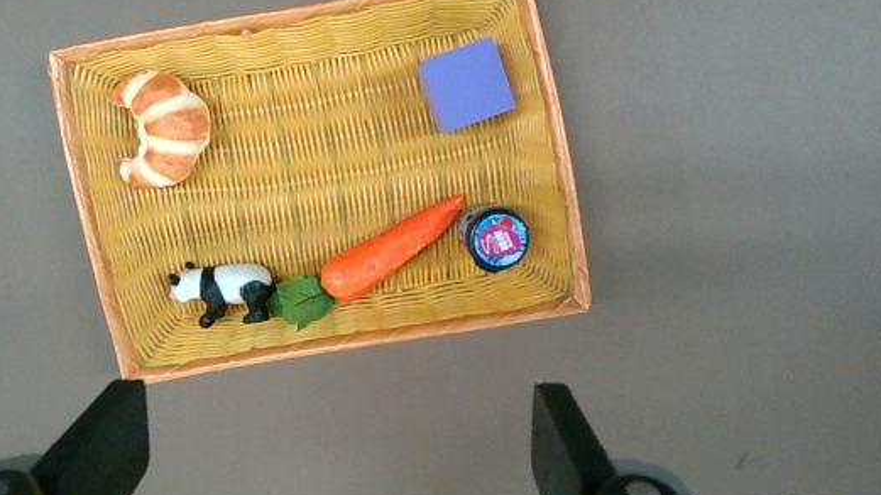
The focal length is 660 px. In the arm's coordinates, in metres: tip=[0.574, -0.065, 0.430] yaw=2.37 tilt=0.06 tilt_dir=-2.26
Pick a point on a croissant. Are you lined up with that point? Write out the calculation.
Croissant: pixel (169, 115)
Where the gripper would land: (373, 234)
Error right in the picture ≈ -0.163 m
Error up in the picture ≈ 0.105 m
Picture right, in the arm's axes = (cos(yaw), sin(yaw)) = (cos(2.37), sin(2.37)) = (-0.717, 0.697)
Picture up, in the arm's axes = (-sin(yaw), cos(yaw)) = (-0.697, -0.717)
Move = error right × picture right + error up × picture up = -0.163 × (-0.717, 0.697) + 0.105 × (-0.697, -0.717) = (0.044, -0.189) m
New position = tip + move = (0.574, -0.065) + (0.044, -0.189) = (0.618, -0.254) m
Length of the move = √(0.044² + (-0.189)²) = 0.194 m
Lined up (within 0.02 m)? 0.194 ≥ 0.02, so no
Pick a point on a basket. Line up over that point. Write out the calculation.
Basket: pixel (328, 151)
Where the gripper would land: (373, 234)
Error right in the picture ≈ -0.037 m
Error up in the picture ≈ 0.074 m
Picture right, in the arm's axes = (cos(yaw), sin(yaw)) = (cos(2.37), sin(2.37)) = (-0.717, 0.697)
Picture up, in the arm's axes = (-sin(yaw), cos(yaw)) = (-0.697, -0.717)
Move = error right × picture right + error up × picture up = -0.037 × (-0.717, 0.697) + 0.074 × (-0.697, -0.717) = (-0.025, -0.079) m
New position = tip + move = (0.574, -0.065) + (-0.025, -0.079) = (0.549, -0.144) m
Length of the move = √((-0.025)² + (-0.079)²) = 0.083 m
Lined up before moving (within 0.02 m)? 0.083 ≥ 0.02, so no
